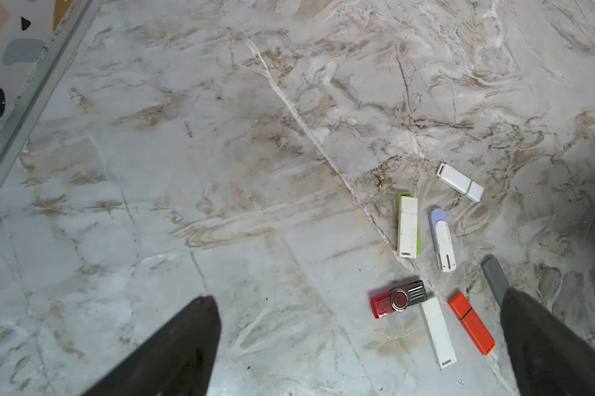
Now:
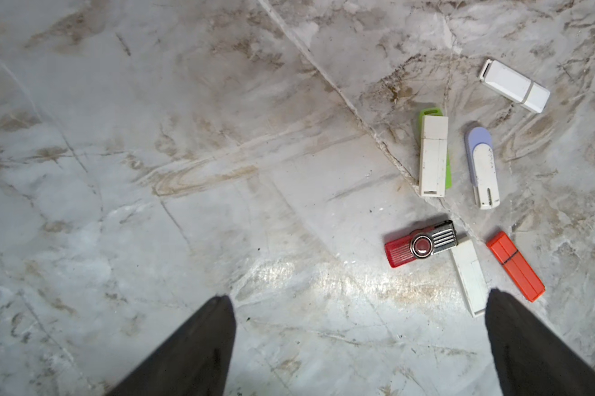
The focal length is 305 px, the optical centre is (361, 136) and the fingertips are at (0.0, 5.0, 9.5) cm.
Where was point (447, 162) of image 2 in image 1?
[417, 233]
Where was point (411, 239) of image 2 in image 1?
[391, 293]
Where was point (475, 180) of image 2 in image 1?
[437, 248]
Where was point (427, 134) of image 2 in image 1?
[403, 210]
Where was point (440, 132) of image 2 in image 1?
[412, 209]
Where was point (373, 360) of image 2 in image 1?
out of view
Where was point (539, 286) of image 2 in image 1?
[490, 342]
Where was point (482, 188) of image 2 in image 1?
[442, 254]
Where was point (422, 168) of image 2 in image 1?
[400, 235]
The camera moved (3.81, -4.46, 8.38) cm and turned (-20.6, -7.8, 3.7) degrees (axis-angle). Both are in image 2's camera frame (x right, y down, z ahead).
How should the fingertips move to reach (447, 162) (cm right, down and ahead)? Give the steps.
In image 1: (417, 233)
Lens distortion: small, but non-square pixels can throw off triangulation
Depth by eye ≈ 23.1 cm
Right of the camera = (x - centre x) × depth / focal length = (447 - 361) × 23.1 / 305 = 6.5 cm
Down from the camera = (y - centre y) × depth / focal length = (162 - 136) × 23.1 / 305 = 2.0 cm
From the fingertips = (right, down, depth) - fingertips = (6.5, 2.0, 23.1) - (0.0, 5.0, 9.5) = (6.5, -3.0, 13.6) cm
Between the fingers? no
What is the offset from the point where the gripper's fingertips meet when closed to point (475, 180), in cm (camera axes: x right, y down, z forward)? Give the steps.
In image 1: (437, 248)
Lens distortion: small, but non-square pixels can throw off triangulation
Depth by eye ≈ 23.3 cm
Right of the camera ≈ 8.7 cm
Down from the camera ≈ 3.2 cm
From the fingertips = (right, down, depth) - fingertips = (8.7, 3.2, 23.3) - (0.0, 5.0, 9.5) = (8.7, -1.8, 13.8) cm
Between the fingers? no
